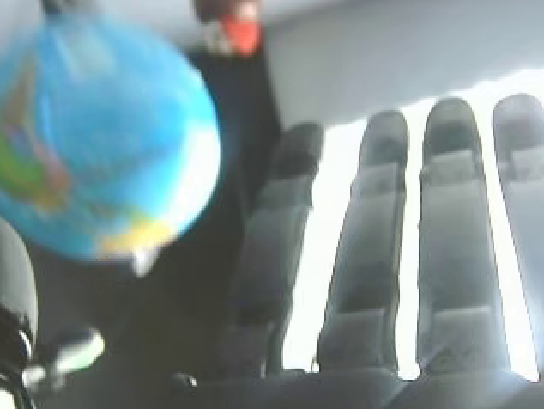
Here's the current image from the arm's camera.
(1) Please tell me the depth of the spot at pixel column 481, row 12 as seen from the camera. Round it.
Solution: 0.55 metres, roughly.
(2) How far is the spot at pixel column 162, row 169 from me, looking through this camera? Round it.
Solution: It's about 0.29 metres away.
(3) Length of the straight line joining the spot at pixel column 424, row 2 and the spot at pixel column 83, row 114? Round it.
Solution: approx 0.44 metres
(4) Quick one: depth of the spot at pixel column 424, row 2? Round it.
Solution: About 0.58 metres.
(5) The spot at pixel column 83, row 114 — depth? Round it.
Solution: 0.27 metres, roughly.
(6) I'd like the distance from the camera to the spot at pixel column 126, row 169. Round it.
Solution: The depth is 0.28 metres.
